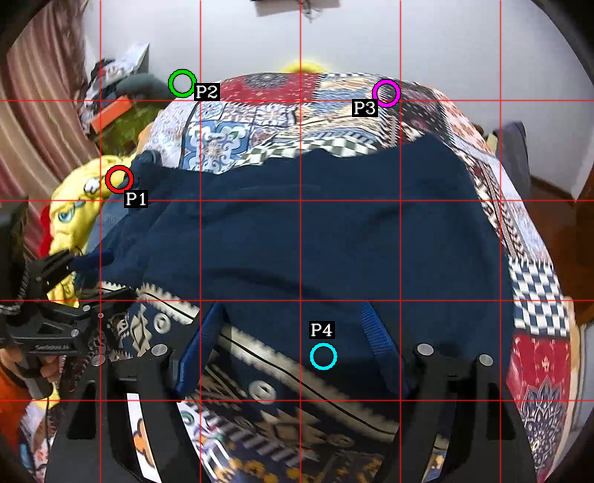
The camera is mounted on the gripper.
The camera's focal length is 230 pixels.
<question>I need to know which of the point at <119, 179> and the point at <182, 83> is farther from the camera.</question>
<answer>The point at <182, 83></answer>
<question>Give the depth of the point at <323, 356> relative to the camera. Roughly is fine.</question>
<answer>96 mm</answer>
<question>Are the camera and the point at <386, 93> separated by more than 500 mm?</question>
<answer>No</answer>
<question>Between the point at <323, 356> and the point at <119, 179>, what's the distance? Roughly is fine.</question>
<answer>500 mm</answer>
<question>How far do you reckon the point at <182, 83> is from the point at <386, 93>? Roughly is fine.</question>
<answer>1414 mm</answer>
